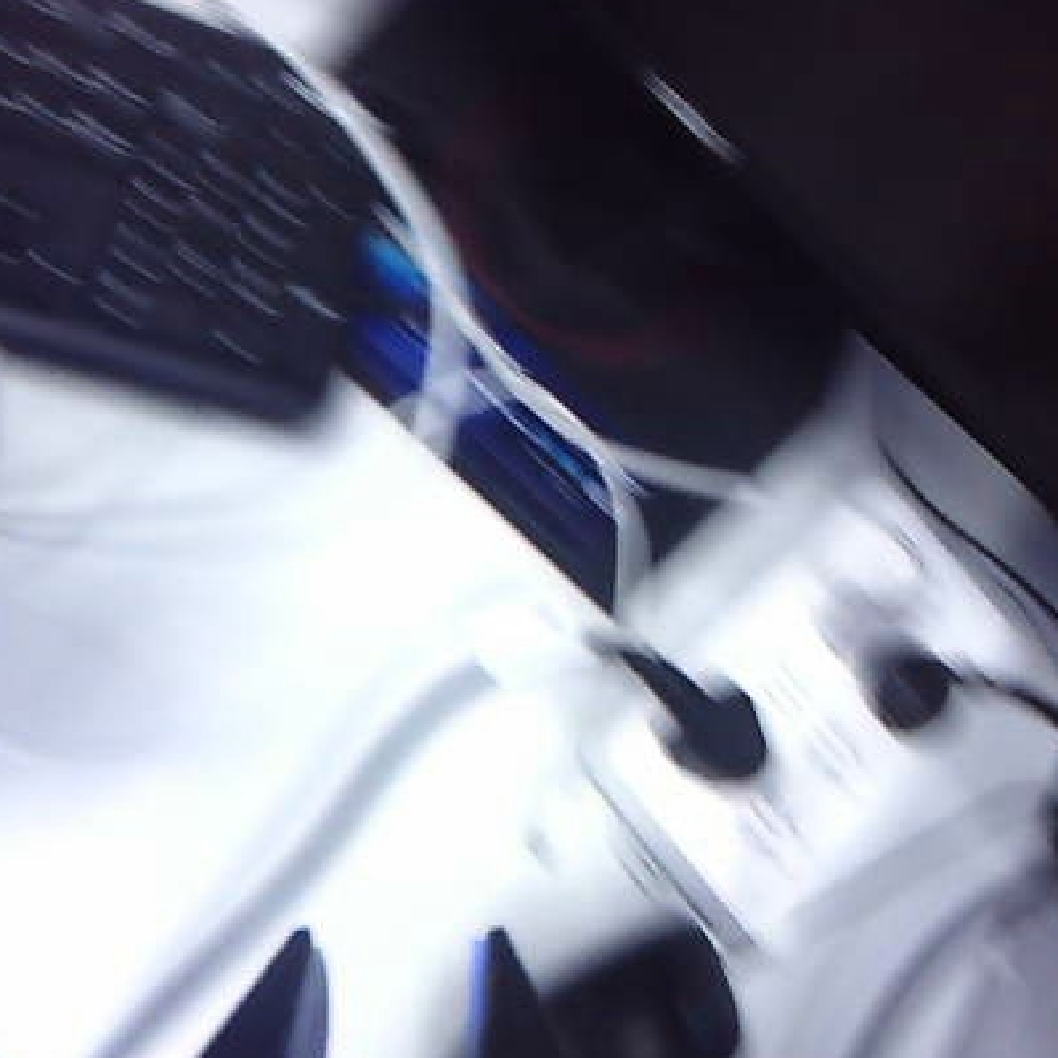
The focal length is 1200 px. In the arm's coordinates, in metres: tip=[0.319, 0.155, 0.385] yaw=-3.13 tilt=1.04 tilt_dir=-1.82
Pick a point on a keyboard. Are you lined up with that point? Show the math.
Keyboard: pixel (91, 165)
Spot straight below the gripper: (62, 1006)
Offset right in the picture ~ -0.038 m, ignoring height (the point only appears right of the landing spot because of the viewpoint)
Offset up in the picture ~ 0.250 m
Picture right, in the arm's axes = (cos(yaw), sin(yaw)) = (cos(-3.13), sin(-3.13)) = (-1.000, -0.012)
Picture up, in the arm's axes = (-sin(yaw), cos(yaw)) = (0.012, -1.000)
Move = offset right * picture right + offset up * picture up = -0.038 * (-1.000, -0.012) + 0.250 * (0.012, -1.000) = (0.041, -0.250) m
Target = tip + move = (0.319, 0.155) + (0.041, -0.250) = (0.360, -0.095) m
Distance to move = sqrt(0.041**2 + (-0.250)**2) = 0.253 m
Lined up (within 0.02 m)? 0.253 >= 0.02, so no
